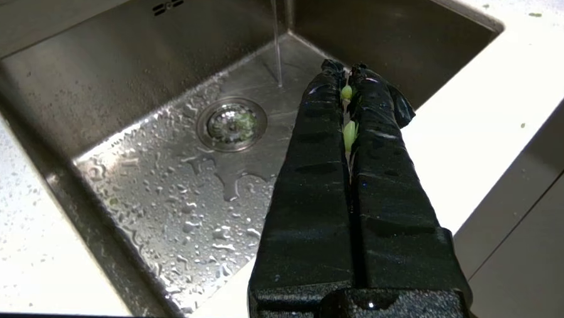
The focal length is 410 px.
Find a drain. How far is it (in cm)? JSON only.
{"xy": [230, 126], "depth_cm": 66.4}
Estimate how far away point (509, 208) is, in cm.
67.4
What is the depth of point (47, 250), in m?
0.31
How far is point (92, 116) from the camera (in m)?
0.59
